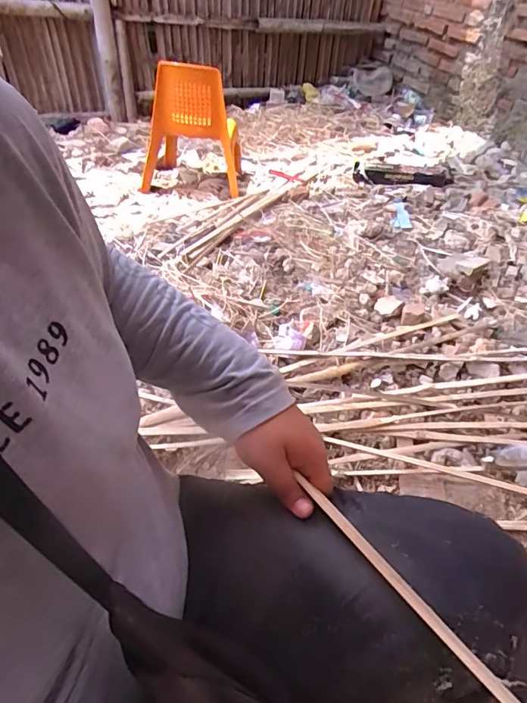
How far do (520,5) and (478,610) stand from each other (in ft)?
7.715

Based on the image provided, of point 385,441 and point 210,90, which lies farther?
point 210,90

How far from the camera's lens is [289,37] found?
2.317 meters

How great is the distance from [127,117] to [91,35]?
317mm

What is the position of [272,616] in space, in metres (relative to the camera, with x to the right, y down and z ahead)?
(0.007, 0.205, 0.365)

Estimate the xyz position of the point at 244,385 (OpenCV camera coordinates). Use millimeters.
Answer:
(-17, 31, 421)

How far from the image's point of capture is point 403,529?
0.387m

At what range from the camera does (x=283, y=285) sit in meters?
1.299

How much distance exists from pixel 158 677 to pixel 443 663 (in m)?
0.227

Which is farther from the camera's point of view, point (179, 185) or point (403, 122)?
point (403, 122)

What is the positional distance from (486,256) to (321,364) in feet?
2.568

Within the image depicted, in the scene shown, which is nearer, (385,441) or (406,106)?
(385,441)

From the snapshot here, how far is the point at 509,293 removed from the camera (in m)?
1.379

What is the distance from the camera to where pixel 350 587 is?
1.194 feet

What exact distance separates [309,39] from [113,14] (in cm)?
95.7

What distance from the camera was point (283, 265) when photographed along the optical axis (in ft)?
4.546

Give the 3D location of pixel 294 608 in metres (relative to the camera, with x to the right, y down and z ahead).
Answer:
(0.024, 0.200, 0.365)

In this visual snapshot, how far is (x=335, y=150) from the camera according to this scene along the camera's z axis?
2.014 metres

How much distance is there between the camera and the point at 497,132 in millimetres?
2075

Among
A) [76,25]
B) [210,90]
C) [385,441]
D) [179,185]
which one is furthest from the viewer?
[76,25]

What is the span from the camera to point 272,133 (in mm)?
2070

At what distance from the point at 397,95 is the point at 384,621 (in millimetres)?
2584

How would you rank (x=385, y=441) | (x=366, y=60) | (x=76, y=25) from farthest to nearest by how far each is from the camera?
(x=366, y=60) → (x=76, y=25) → (x=385, y=441)
